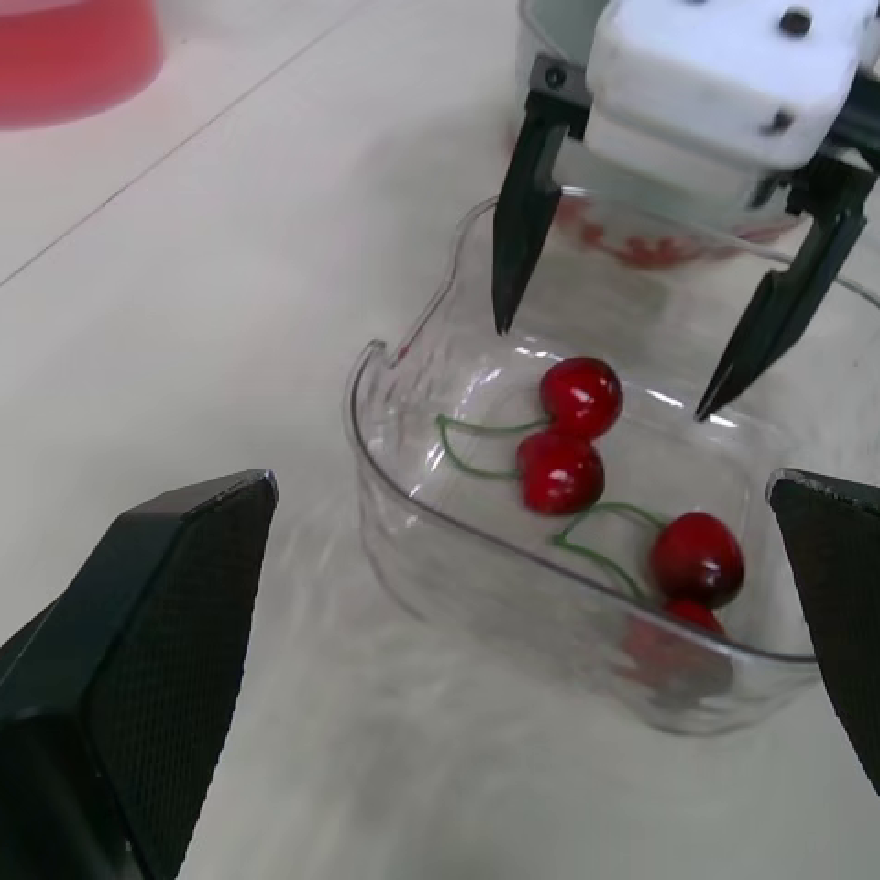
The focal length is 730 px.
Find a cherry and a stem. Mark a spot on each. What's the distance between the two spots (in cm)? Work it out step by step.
Cherry: pixel (580, 393), depth: about 25.7 cm
Stem: pixel (442, 420), depth: about 27.6 cm
Gap in the image plane: about 5.0 cm
Depth gap = 27.6 - 25.7 = 1.9 cm
Total distance = sqrt(gap in the image plane^2 + depth gap^2) = sqrt(5.0^2 + 1.9^2) = 5.3 cm
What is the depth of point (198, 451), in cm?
25.7
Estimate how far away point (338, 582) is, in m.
0.230
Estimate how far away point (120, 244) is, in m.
0.326
